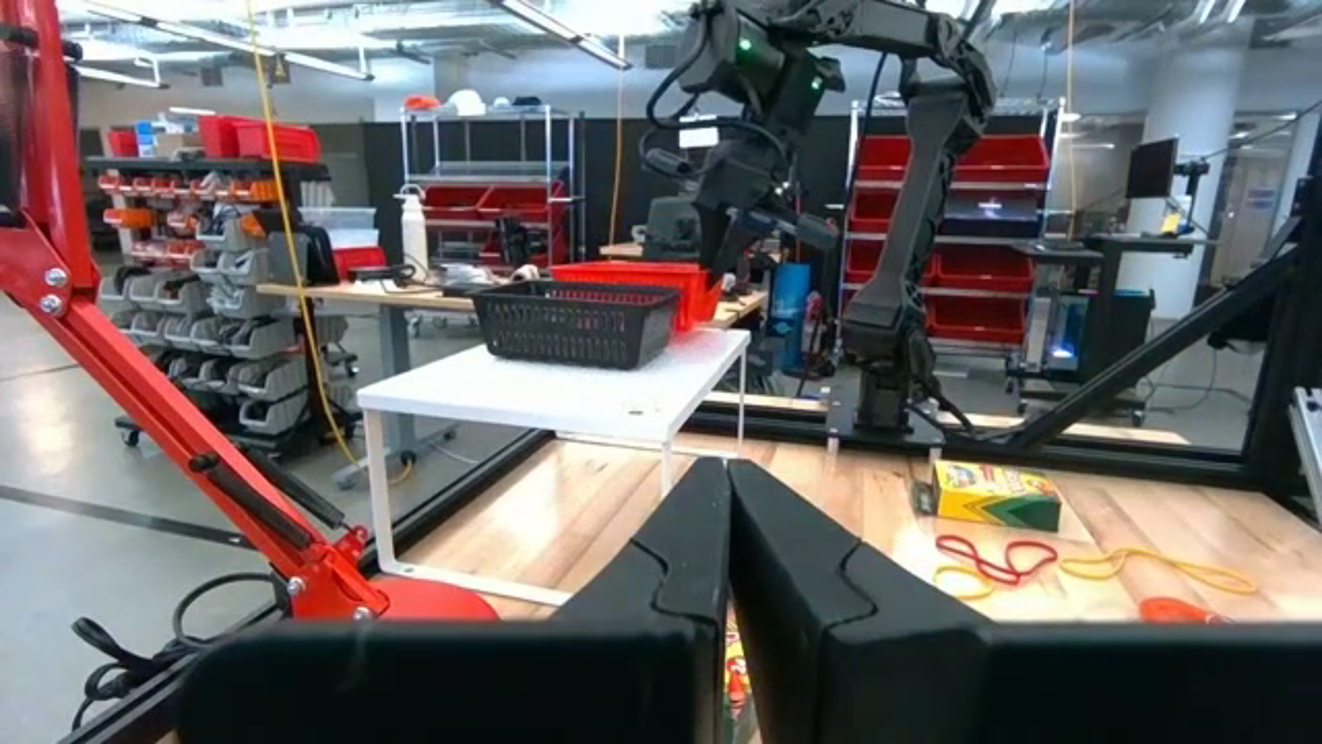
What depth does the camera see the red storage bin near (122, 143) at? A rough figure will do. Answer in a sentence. The red storage bin near (122, 143) has a depth from the camera of 277 cm.
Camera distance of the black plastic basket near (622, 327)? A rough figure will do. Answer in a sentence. Seen from the camera, the black plastic basket near (622, 327) lies at a depth of 50 cm.
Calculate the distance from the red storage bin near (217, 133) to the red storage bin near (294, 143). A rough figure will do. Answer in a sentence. In the real scene, the red storage bin near (217, 133) and the red storage bin near (294, 143) are separated by 28 cm, point to point.
